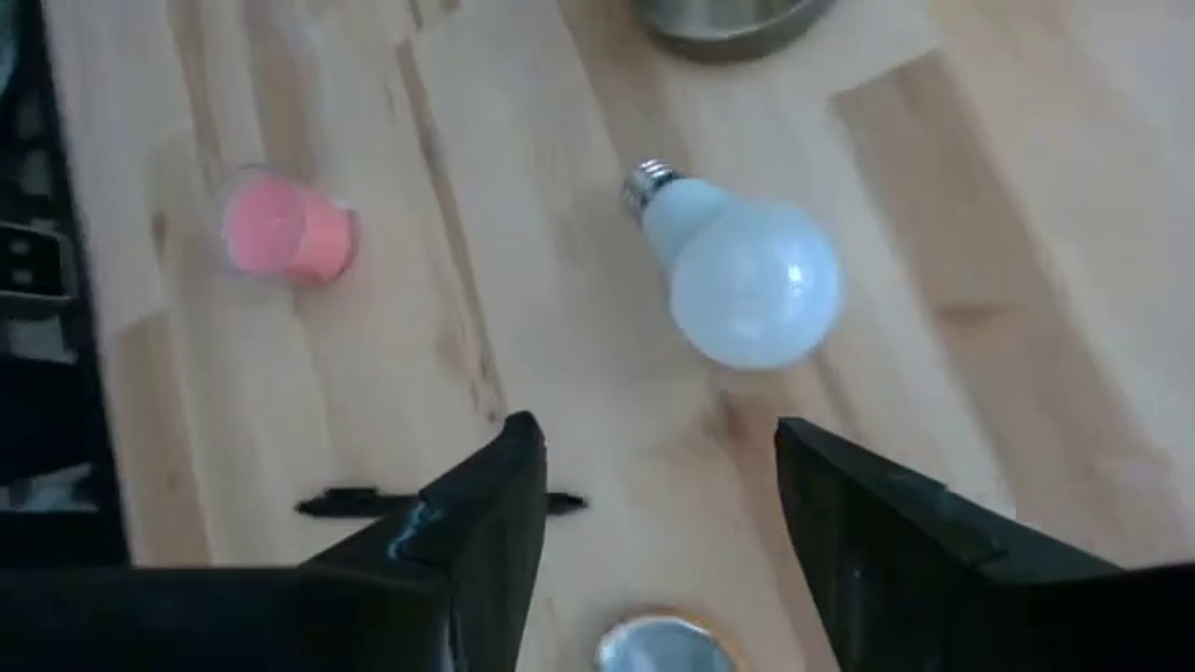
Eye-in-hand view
To grasp the bulb, the gripper must open about six centimetres.
From the viewpoint of this photo, the bulb is nineteen centimetres away.
